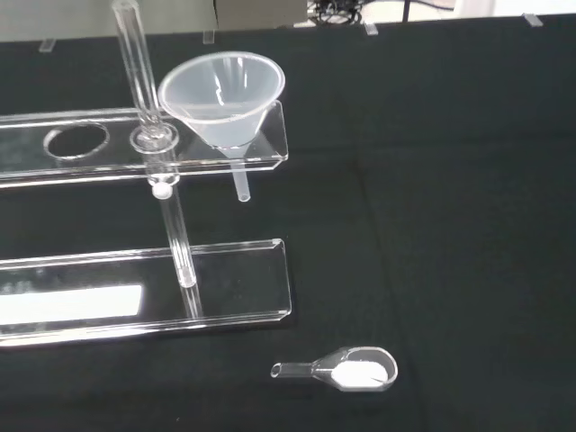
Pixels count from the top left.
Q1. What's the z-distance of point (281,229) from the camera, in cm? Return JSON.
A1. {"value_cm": 60.1}

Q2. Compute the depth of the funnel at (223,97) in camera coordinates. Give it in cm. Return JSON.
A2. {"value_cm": 42.3}

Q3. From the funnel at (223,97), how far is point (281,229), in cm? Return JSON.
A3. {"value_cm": 21.1}

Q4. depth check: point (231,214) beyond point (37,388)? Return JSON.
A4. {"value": true}

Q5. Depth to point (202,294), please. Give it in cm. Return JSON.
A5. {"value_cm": 53.6}

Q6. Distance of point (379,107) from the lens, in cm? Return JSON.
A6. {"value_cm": 76.5}

